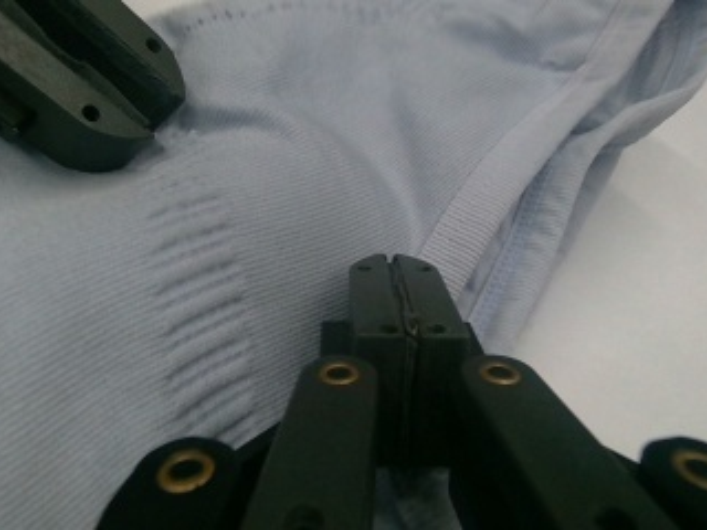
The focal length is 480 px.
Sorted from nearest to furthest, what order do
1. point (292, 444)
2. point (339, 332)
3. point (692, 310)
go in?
point (292, 444), point (339, 332), point (692, 310)

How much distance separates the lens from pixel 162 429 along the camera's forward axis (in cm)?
7.8

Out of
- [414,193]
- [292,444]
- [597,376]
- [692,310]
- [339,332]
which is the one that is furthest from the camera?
[692,310]

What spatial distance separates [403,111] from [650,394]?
111 mm

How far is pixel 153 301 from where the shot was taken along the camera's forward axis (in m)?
0.083

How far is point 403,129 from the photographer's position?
0.445 feet

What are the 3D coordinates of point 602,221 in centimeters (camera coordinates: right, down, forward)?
(9.2, -1.6, 17.8)

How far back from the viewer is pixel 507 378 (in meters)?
0.068

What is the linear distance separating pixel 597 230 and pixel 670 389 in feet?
0.193

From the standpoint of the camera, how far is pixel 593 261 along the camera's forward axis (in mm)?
166

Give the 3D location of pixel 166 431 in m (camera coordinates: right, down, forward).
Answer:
(-0.031, 0.027, 0.078)

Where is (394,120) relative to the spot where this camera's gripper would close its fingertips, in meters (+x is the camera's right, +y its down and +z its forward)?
(0.004, -0.049, 0.029)

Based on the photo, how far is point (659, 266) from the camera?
0.172 metres

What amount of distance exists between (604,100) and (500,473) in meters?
0.141

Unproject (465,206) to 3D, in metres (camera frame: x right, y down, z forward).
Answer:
(0.025, -0.013, 0.110)

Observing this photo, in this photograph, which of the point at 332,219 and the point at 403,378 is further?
the point at 332,219

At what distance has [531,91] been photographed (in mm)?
152

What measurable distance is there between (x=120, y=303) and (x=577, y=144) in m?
0.124

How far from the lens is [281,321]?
0.091m

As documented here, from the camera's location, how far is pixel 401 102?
0.146 metres

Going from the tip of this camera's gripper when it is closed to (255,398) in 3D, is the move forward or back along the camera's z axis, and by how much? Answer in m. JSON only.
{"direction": "back", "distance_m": 0.028}

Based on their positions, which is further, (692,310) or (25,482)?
(692,310)

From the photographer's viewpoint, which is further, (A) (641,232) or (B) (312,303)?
(A) (641,232)

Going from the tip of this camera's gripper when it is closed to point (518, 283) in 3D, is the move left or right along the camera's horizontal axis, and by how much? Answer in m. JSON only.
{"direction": "right", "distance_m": 0.030}

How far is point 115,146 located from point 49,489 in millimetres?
73

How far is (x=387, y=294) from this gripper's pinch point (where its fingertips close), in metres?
0.028
